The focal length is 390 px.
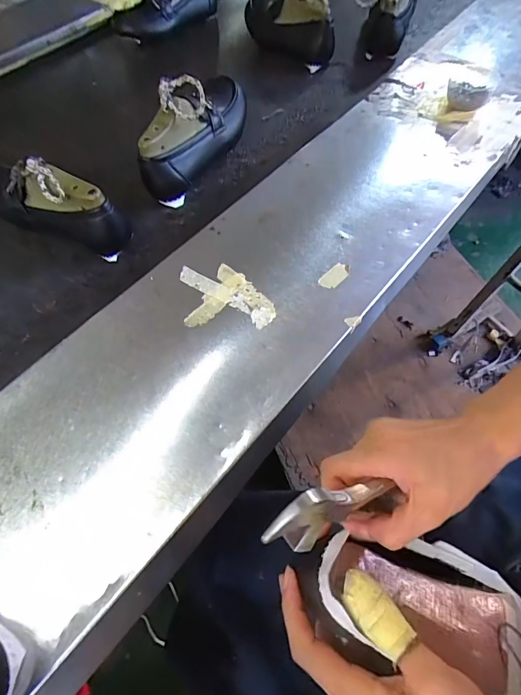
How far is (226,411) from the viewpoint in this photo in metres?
0.35

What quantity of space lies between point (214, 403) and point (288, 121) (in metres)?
0.51

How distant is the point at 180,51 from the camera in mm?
775

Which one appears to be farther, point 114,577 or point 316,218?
point 316,218

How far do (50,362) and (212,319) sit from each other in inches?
6.63

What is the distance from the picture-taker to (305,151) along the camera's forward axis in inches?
20.56

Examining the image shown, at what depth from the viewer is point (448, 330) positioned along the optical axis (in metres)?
1.00

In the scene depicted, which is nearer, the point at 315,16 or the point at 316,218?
the point at 316,218

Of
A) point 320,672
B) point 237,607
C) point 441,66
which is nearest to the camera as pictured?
point 320,672

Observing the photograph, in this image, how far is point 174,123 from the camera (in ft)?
1.62

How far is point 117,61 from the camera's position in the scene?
0.83 metres

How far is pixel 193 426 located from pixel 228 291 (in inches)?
5.93

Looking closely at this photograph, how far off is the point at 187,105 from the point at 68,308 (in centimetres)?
31.1

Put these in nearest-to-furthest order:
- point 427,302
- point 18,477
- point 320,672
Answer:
point 320,672
point 18,477
point 427,302

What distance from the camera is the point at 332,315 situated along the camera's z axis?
396 millimetres

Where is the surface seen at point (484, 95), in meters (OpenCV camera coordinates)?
(0.304, -0.342, 0.526)

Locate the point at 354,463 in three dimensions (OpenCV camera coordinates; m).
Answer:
(0.070, 0.086, 0.287)

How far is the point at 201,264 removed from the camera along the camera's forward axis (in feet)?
1.43

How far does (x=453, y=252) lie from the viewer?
116.7 cm

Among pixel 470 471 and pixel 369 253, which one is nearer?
pixel 470 471

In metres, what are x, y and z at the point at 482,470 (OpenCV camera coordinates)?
(0.167, 0.093, 0.291)

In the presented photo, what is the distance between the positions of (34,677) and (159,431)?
182 millimetres

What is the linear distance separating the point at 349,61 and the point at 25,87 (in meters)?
0.73
